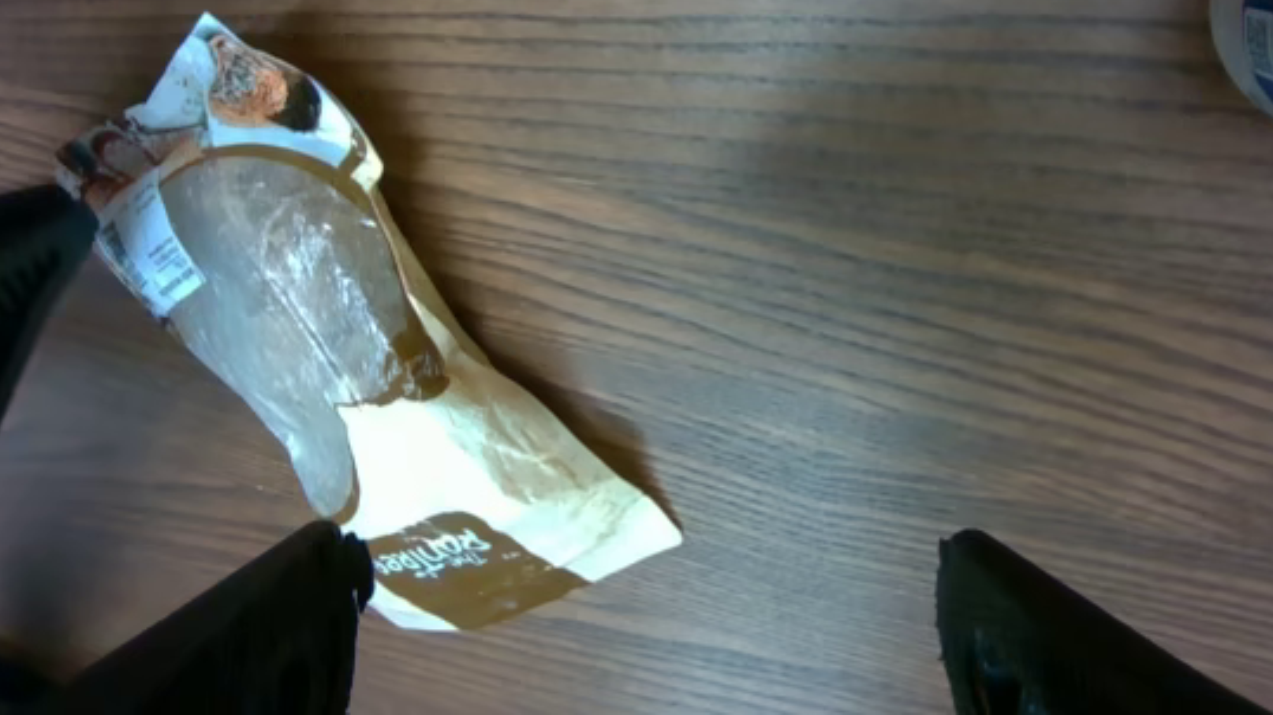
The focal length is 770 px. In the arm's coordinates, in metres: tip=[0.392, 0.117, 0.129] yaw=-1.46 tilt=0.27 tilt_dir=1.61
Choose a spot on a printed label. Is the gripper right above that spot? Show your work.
Printed label: pixel (147, 256)
Where the gripper would land: (799, 226)
Gap right in the image ≈ -0.199 m
Gap up in the image ≈ -0.017 m
Image right, in the arm's axes = (cos(yaw), sin(yaw)) = (cos(-1.46), sin(-1.46)) = (0.111, -0.994)
Image up, in the arm's axes = (-sin(yaw), cos(yaw)) = (0.994, 0.111)
Move = gap right × image right + gap up × image up = -0.199 × (0.111, -0.994) + (-0.017) × (0.994, 0.111) = (-0.039, 0.196) m
Target = tip + move = (0.392, 0.117) + (-0.039, 0.196) = (0.353, 0.313) m
Length of the move = √((-0.039)² + 0.196²) = 0.200 m
Lined up (within 0.02 m)? 0.200 ≥ 0.02, so no
